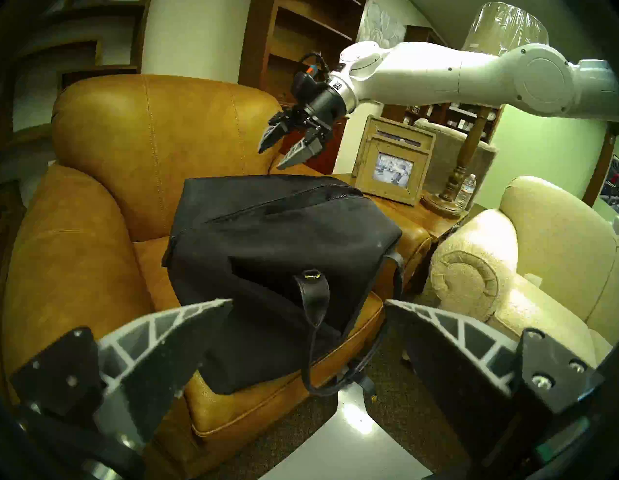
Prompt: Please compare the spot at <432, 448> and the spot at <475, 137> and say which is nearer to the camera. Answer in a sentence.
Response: Of the spot at <432, 448> and the spot at <475, 137>, the one in front from the camera's view is the spot at <432, 448>.

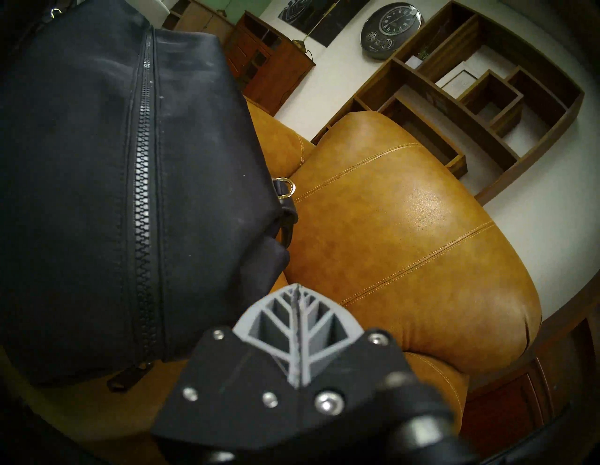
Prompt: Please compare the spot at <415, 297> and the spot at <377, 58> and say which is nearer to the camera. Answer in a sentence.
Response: Of the spot at <415, 297> and the spot at <377, 58>, the one in front from the camera's view is the spot at <415, 297>.

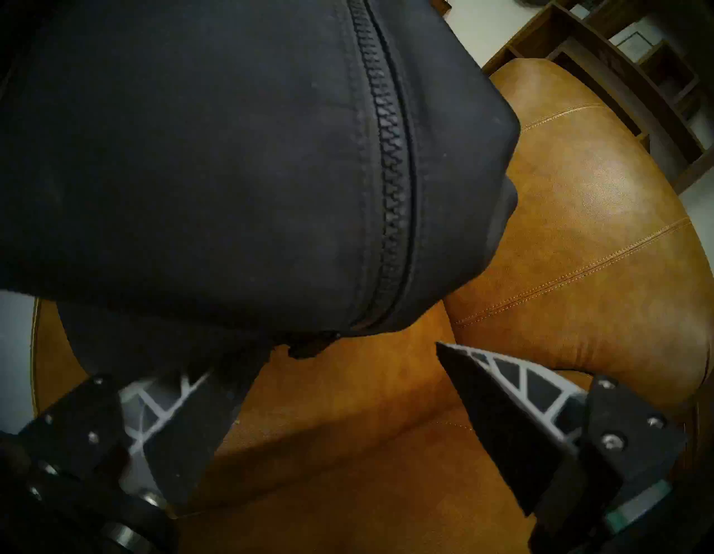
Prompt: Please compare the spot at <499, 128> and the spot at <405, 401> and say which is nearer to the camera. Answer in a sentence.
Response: Of the spot at <499, 128> and the spot at <405, 401>, the one in front from the camera's view is the spot at <499, 128>.

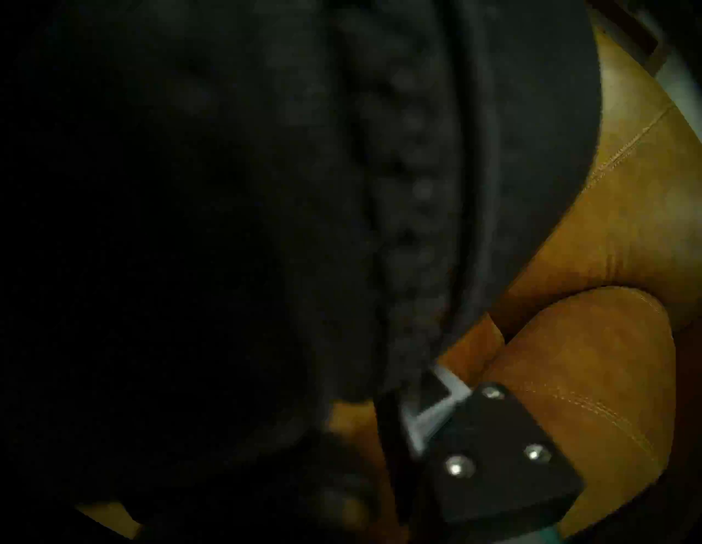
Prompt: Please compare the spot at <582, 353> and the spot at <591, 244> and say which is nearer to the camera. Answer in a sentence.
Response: Of the spot at <582, 353> and the spot at <591, 244>, the one in front from the camera's view is the spot at <582, 353>.

